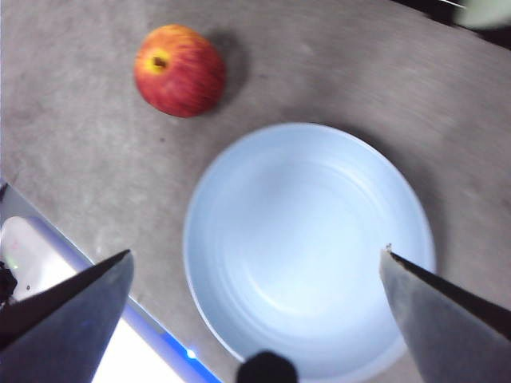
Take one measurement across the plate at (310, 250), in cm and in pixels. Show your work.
True span ≈ 18.9 cm
Opposite edges: (270, 350), (350, 135)
Span in pixels = √((350 − 270)² + (350 − 135)²) = 229 px
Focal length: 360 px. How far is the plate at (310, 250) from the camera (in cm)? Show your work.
Distance from the camera = focal length × true span ÷ span in pixels = 360 × 18.9 ÷ 229 = 29.7 cm
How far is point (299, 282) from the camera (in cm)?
30.7
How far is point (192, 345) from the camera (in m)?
0.341
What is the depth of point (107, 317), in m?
0.104
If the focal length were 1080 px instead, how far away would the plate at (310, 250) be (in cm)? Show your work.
Distance from the camera = focal length × true span ÷ span in pixels = 1080 × 18.9 ÷ 229 = 89.1 cm
